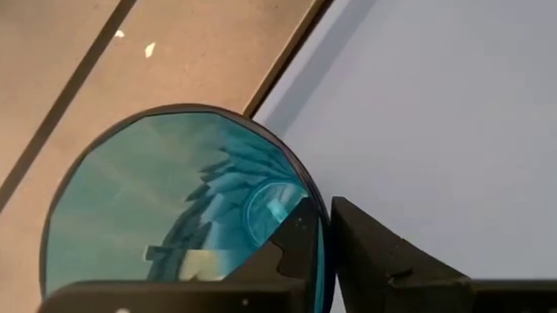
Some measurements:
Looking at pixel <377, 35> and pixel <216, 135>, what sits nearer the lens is pixel <216, 135>.
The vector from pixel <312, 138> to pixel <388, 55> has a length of 3.3 in.
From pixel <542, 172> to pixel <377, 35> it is 5.8 in.
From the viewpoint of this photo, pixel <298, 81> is 9.5 in away.
